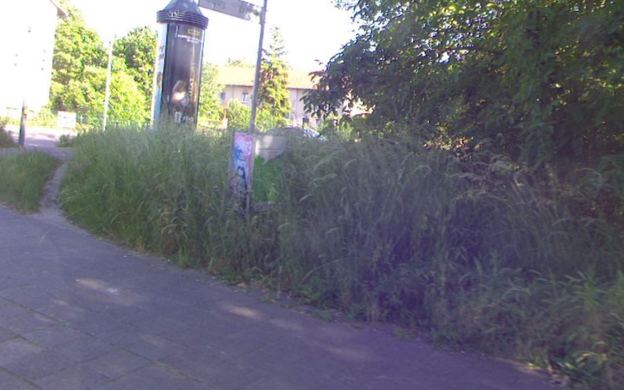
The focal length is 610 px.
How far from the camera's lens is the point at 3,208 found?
7.83 m

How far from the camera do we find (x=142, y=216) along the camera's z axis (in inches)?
267

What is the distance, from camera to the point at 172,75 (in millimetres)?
19563

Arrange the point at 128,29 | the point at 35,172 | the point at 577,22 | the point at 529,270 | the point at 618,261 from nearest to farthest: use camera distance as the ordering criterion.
1. the point at 529,270
2. the point at 618,261
3. the point at 577,22
4. the point at 35,172
5. the point at 128,29

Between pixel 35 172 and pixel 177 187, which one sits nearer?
pixel 177 187

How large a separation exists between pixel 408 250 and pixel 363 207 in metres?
0.56

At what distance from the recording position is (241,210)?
20.3 feet

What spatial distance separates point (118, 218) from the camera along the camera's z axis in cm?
685

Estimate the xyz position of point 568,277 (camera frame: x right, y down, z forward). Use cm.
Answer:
(223, 69, 525)

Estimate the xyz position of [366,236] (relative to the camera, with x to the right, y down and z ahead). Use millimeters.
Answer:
(501, 354, 5504)

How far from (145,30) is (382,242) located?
128 feet

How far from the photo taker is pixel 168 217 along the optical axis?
20.8 ft

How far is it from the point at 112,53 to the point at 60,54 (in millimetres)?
20949

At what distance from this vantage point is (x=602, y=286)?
500 centimetres

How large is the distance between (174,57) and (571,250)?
54.2 feet

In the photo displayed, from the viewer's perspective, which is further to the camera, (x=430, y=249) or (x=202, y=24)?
(x=202, y=24)

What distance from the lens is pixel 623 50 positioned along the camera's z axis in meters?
5.58

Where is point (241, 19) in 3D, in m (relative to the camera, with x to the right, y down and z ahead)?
(-0.78, -1.89, 6.68)

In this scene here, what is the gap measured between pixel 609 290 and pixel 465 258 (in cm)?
136

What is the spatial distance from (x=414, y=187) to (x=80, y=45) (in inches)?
2368

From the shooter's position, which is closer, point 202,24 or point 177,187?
point 177,187

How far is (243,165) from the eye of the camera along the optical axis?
23.0 ft

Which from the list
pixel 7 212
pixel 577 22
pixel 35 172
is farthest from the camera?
pixel 35 172
